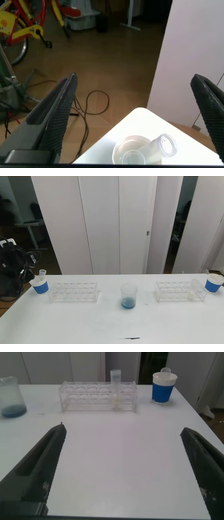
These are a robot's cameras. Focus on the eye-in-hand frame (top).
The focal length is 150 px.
The range from the camera to the spot at <105, 42> is 2.5 metres.
The range from the camera to the blue-banded cup @ <134, 151> is 0.2 metres.
The range from the camera to the spot at <16, 107> is 1.3 metres.
The range from the camera to the spot at <96, 45> is 2.4 metres.
